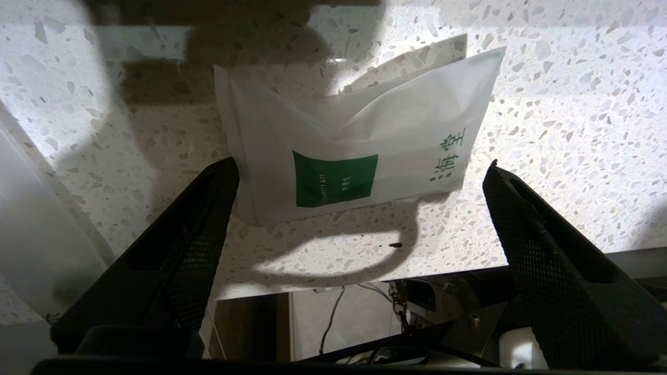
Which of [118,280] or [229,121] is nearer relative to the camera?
[118,280]

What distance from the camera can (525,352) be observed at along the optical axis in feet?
0.94

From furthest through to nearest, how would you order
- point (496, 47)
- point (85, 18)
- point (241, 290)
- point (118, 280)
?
point (241, 290), point (496, 47), point (85, 18), point (118, 280)

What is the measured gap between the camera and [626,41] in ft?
0.41

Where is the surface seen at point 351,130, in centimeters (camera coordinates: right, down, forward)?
(0.6, -2.1, 12.1)

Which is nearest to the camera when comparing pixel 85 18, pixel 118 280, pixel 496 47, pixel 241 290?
pixel 118 280

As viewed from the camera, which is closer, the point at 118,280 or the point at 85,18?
the point at 118,280

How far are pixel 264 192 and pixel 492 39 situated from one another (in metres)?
0.10

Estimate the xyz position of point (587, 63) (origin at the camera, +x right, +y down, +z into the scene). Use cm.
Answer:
(9.6, -4.8, 12.7)

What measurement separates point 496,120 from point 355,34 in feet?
0.22

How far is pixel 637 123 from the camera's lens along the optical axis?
0.14 metres

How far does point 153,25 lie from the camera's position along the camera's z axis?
0.10 m

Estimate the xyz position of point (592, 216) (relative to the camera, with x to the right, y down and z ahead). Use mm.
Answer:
(134, 15, 174)

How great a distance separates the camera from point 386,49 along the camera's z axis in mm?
114

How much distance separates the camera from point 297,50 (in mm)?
111

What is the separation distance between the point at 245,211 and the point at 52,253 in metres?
0.08

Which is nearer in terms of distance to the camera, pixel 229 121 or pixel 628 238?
pixel 229 121

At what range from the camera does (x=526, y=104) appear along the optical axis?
0.437 feet

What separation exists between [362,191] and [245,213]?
0.05m

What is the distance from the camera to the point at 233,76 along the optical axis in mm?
111

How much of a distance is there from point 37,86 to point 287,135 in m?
0.08

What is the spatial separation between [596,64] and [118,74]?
0.561 ft

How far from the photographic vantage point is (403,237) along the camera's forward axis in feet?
0.54
